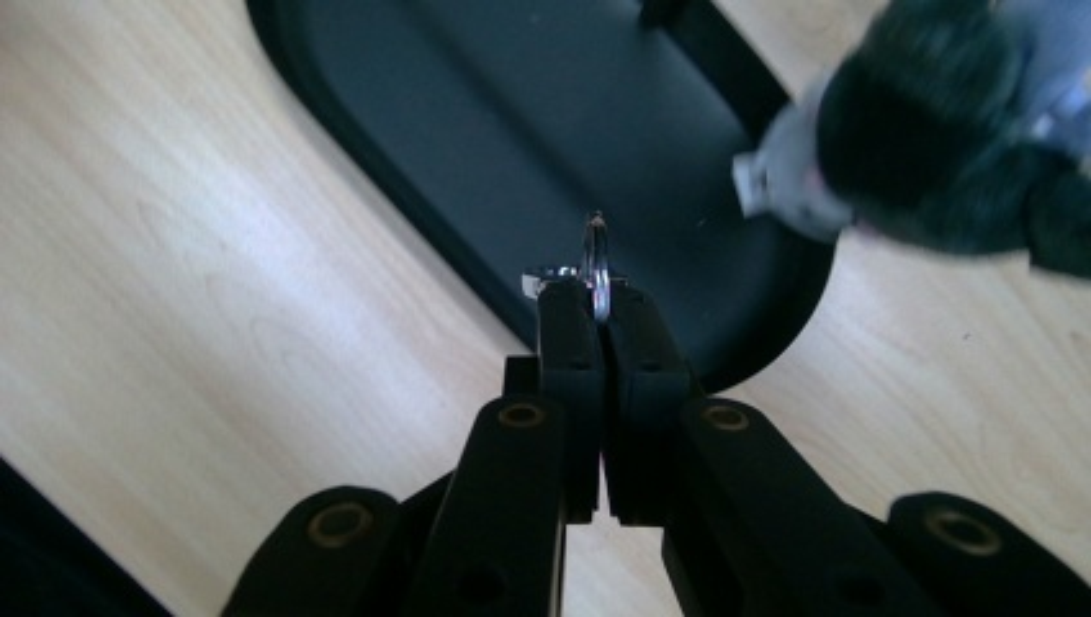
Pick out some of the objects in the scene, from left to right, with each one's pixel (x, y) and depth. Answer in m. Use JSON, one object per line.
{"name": "black tray", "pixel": [495, 127], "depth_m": 0.258}
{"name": "dark green plush toy", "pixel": [953, 127], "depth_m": 0.116}

